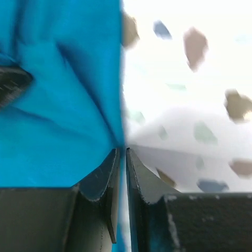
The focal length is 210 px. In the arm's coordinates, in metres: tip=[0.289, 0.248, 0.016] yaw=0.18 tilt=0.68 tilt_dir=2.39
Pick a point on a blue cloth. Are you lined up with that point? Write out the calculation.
Blue cloth: pixel (57, 79)
Spot straight below the gripper: (124, 152)
Error right in the image: about -0.049 m
Error up in the image: about 0.052 m
Image right, in the arm's axes = (cos(yaw), sin(yaw)) = (cos(0.18), sin(0.18)) = (0.984, 0.179)
Image up, in the arm's axes = (-sin(yaw), cos(yaw)) = (-0.179, 0.984)
Move = error right * image right + error up * image up = -0.049 * (0.984, 0.179) + 0.052 * (-0.179, 0.984) = (-0.058, 0.042) m
Goal = tip + move = (0.289, 0.248) + (-0.058, 0.042) = (0.231, 0.290) m
Distance to move = sqrt((-0.058)^2 + 0.042^2) = 0.072 m
Lined up (within 0.02 m)? 0.072 >= 0.02, so no
